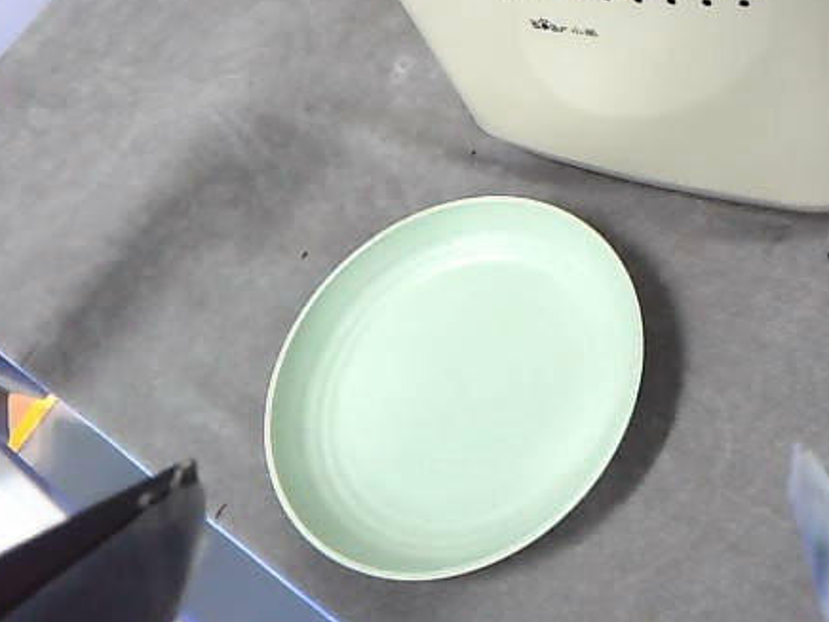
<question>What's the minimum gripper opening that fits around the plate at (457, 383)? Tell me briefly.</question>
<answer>The plate at (457, 383) measures 19.5 cm across.</answer>
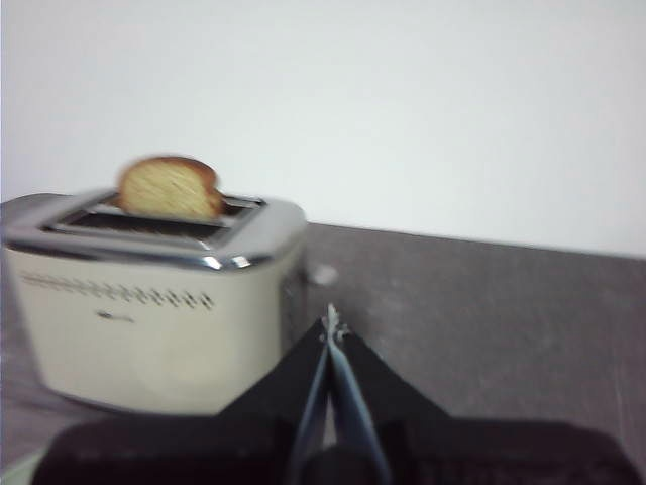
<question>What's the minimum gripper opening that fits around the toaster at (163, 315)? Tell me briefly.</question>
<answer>The toaster at (163, 315) measures 17.0 cm across.</answer>
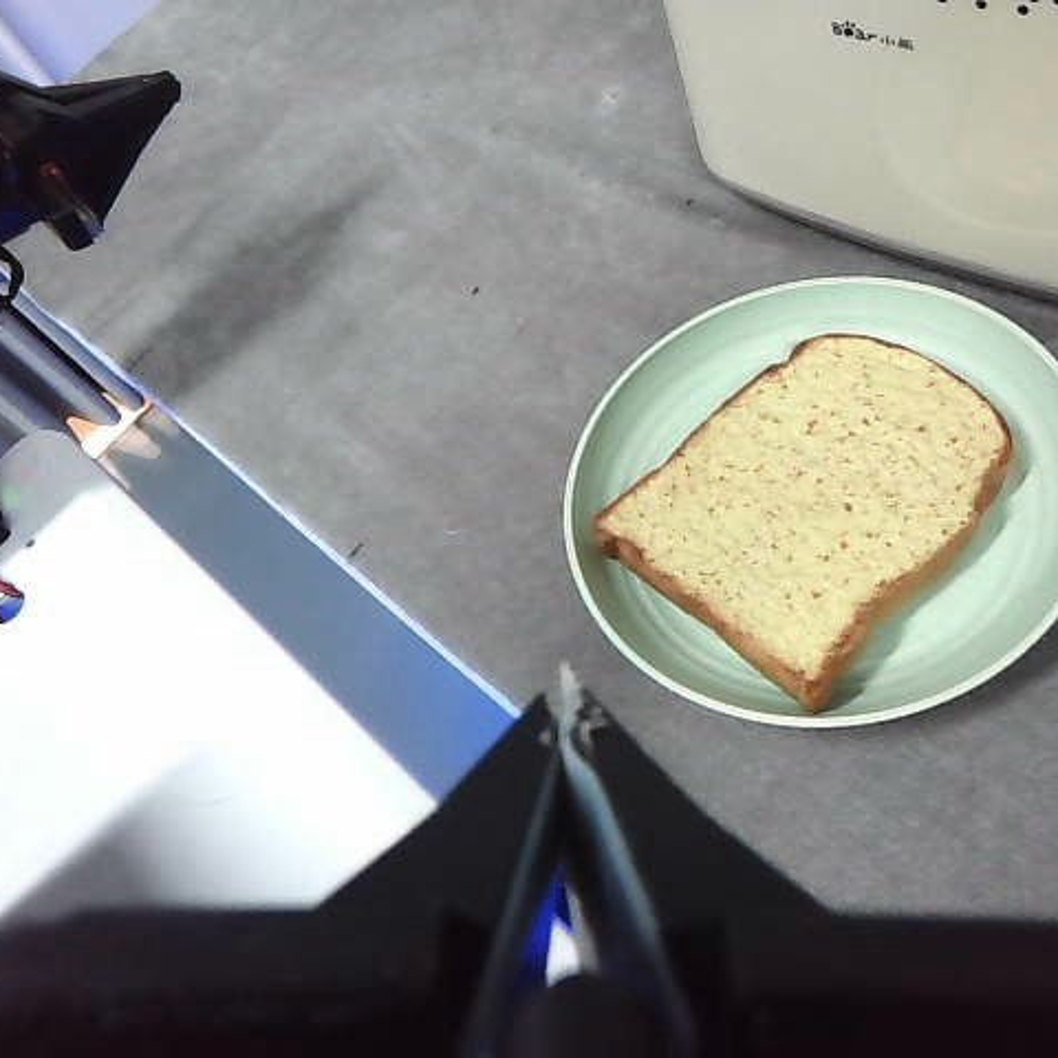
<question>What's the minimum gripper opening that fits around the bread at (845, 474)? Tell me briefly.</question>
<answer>The bread at (845, 474) measures 13.8 cm across.</answer>
